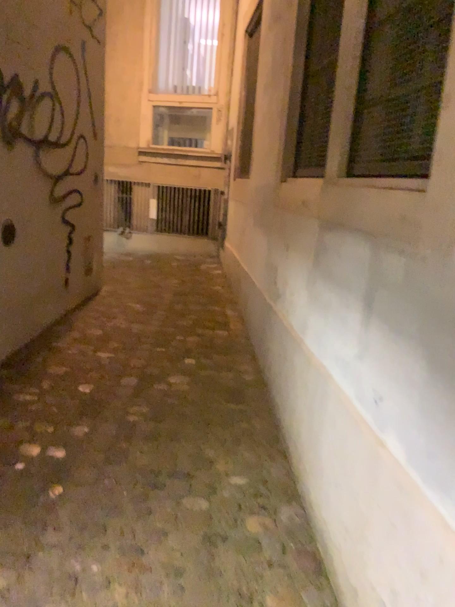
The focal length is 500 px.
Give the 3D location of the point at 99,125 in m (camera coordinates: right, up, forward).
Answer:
(-0.94, 1.26, 3.71)

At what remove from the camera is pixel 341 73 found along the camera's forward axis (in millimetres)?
1710

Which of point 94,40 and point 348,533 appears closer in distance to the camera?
point 348,533

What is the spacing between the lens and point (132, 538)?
1.61 m

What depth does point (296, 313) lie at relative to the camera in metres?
2.18

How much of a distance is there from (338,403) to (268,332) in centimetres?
115

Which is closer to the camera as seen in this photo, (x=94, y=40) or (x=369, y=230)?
(x=369, y=230)

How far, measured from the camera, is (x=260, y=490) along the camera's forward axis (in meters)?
1.87

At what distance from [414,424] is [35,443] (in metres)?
1.56

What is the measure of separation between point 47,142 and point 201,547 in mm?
2344

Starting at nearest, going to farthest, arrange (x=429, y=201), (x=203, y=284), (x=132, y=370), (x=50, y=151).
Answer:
(x=429, y=201) < (x=132, y=370) < (x=50, y=151) < (x=203, y=284)

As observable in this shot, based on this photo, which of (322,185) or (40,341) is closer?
(322,185)

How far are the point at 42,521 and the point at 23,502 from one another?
0.12 meters

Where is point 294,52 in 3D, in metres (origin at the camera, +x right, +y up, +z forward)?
(0.34, 1.23, 2.52)

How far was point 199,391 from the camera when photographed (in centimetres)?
258

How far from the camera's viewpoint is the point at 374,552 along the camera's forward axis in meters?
1.21

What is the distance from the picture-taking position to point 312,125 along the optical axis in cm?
232

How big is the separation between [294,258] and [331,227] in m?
0.55

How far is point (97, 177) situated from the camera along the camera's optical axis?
378 cm

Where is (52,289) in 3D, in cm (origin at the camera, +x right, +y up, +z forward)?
(-109, 5, 315)

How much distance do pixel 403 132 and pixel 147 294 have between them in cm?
299

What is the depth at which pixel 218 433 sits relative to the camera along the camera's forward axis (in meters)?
2.22

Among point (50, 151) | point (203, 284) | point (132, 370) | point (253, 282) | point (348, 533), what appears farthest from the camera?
point (203, 284)
